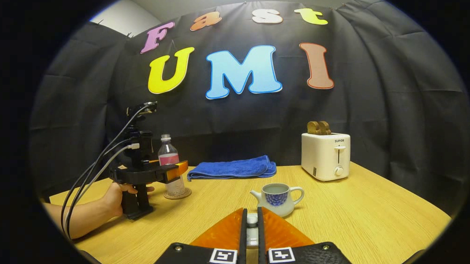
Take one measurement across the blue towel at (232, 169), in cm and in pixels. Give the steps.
Actual span ≈ 36.6 cm
Endpoints: (187, 174), (275, 165)
Apparent span = √((275 − 187)² + (174 − 165)²) = 88 px
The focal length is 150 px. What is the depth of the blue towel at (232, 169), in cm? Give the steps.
Depth = focal length × actual span ÷ apparent span = 150 × 36.6 ÷ 88 = 62.4 cm
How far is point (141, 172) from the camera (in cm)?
23.1
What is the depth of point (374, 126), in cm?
54.6
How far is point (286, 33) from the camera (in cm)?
58.8
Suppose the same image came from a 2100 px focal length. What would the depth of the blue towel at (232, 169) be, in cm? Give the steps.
Depth = focal length × actual span ÷ apparent span = 2100 × 36.6 ÷ 88 = 873.4 cm
